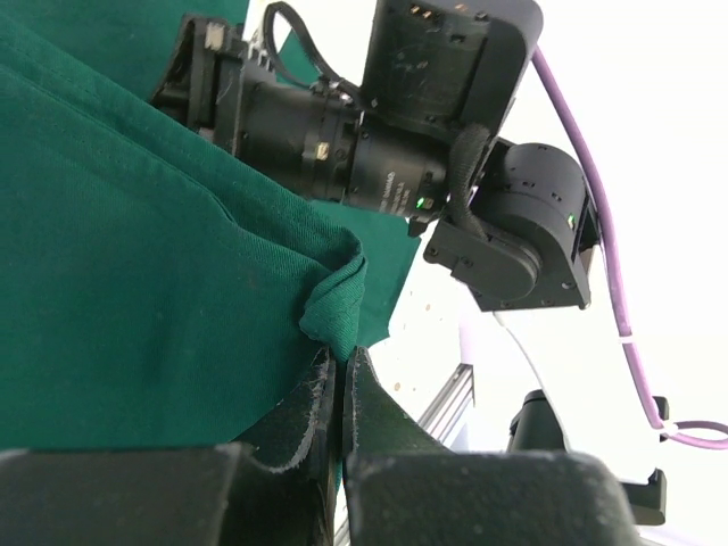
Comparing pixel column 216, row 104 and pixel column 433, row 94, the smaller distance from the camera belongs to pixel column 433, row 94.
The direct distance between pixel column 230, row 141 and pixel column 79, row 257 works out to 0.086 m.
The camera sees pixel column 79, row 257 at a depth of 0.196 m.
